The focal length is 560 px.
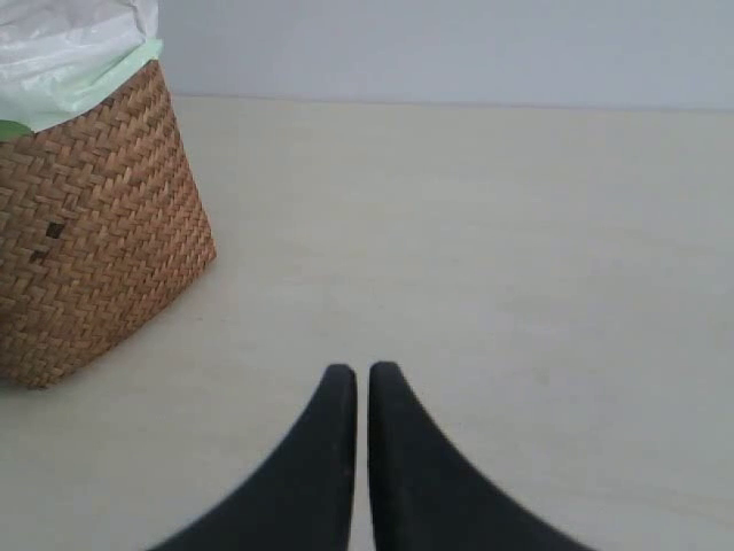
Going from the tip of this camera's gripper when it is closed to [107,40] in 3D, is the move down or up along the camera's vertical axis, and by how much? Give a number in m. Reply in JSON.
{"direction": "up", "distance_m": 0.141}

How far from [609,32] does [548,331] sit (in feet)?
1.208

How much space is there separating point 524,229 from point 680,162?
0.602 ft

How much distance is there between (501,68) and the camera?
24.65 inches

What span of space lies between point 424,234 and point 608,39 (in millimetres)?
307

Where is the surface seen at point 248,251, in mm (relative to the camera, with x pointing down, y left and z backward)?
(0, 95, -460)

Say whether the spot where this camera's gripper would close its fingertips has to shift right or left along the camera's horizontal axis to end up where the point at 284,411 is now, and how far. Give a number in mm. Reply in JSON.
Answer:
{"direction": "left", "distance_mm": 46}

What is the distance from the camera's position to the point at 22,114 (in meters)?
0.273

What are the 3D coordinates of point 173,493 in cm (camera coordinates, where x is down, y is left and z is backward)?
(12.4, 9.9, -29.4)

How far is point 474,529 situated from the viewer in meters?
0.063

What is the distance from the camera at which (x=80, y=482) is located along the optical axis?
30.3cm

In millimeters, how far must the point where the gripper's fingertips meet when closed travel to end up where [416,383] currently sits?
226

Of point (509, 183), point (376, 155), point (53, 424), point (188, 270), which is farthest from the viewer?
point (376, 155)

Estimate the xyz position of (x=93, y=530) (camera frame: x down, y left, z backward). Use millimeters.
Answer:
(137, 134, -281)

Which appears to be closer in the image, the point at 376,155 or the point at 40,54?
the point at 40,54

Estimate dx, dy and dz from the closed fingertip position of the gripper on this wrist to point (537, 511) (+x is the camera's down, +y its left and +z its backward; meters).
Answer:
(0.092, -0.083, -0.153)

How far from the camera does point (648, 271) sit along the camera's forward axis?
1.333 ft

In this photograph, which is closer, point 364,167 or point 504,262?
point 504,262

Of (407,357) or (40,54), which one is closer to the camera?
(40,54)

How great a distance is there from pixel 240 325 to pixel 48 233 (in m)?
0.132

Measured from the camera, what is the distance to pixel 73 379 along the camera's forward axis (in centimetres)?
36.2

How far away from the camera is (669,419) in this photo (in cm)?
30.9

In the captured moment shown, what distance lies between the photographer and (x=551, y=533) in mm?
63

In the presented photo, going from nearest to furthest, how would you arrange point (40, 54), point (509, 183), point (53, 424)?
1. point (40, 54)
2. point (53, 424)
3. point (509, 183)

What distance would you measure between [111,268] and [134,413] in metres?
0.089

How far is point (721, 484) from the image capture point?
0.277 meters
